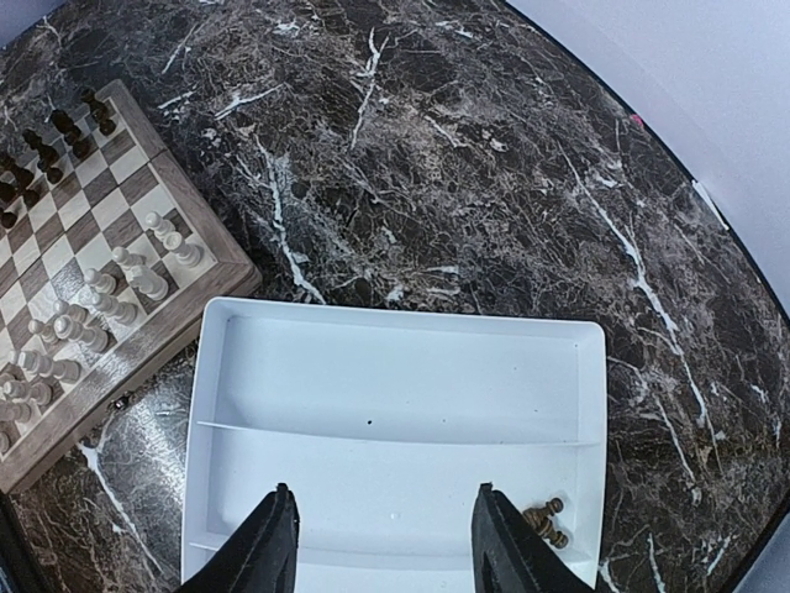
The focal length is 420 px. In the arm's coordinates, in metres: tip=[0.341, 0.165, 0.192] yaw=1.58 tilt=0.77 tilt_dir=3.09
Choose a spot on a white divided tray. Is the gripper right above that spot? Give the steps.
White divided tray: at (383, 413)
Spot straight below the gripper: (371, 462)
Offset right in the image ≈ 0.008 m
Offset up in the image ≈ 0.033 m
Image right, in the arm's axes = (cos(yaw), sin(yaw)) = (cos(1.58), sin(1.58)) = (-0.009, 1.000)
Image up, in the arm's axes = (-sin(yaw), cos(yaw)) = (-1.000, -0.009)
Move = offset right · image right + offset up · image up = 0.008 · (-0.009, 1.000) + 0.033 · (-1.000, -0.009) = (-0.033, 0.008) m
Goal = tip + move = (0.341, 0.165) + (-0.033, 0.008) = (0.308, 0.173) m
Distance to move = √((-0.033)² + 0.008²) = 0.034 m
Lined up (within 0.02 m)? 0.034 ≥ 0.02, so no
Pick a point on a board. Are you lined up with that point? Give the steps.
Board: at (67, 231)
Spot straight below the gripper: (371, 462)
Offset right in the image ≈ -0.256 m
Offset up in the image ≈ 0.161 m
Image right, in the arm's axes = (cos(yaw), sin(yaw)) = (cos(1.58), sin(1.58)) = (-0.009, 1.000)
Image up, in the arm's axes = (-sin(yaw), cos(yaw)) = (-1.000, -0.009)
Move = offset right · image right + offset up · image up = -0.256 · (-0.009, 1.000) + 0.161 · (-1.000, -0.009) = (-0.159, -0.257) m
Goal = tip + move = (0.341, 0.165) + (-0.159, -0.257) = (0.182, -0.092) m
Distance to move = √((-0.159)² + (-0.257)²) = 0.302 m
Lined up (within 0.02 m)? 0.302 ≥ 0.02, so no
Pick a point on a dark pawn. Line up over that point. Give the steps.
Dark pawn: at (22, 176)
Spot straight below the gripper: (371, 462)
Offset right in the image ≈ -0.332 m
Offset up in the image ≈ 0.219 m
Image right, in the arm's axes = (cos(yaw), sin(yaw)) = (cos(1.58), sin(1.58)) = (-0.009, 1.000)
Image up, in the arm's axes = (-sin(yaw), cos(yaw)) = (-1.000, -0.009)
Move = offset right · image right + offset up · image up = -0.332 · (-0.009, 1.000) + 0.219 · (-1.000, -0.009) = (-0.216, -0.334) m
Goal = tip + move = (0.341, 0.165) + (-0.216, -0.334) = (0.125, -0.169) m
Distance to move = √((-0.216)² + (-0.334)²) = 0.398 m
Lined up before the move (within 0.02 m)? 0.398 ≥ 0.02, so no
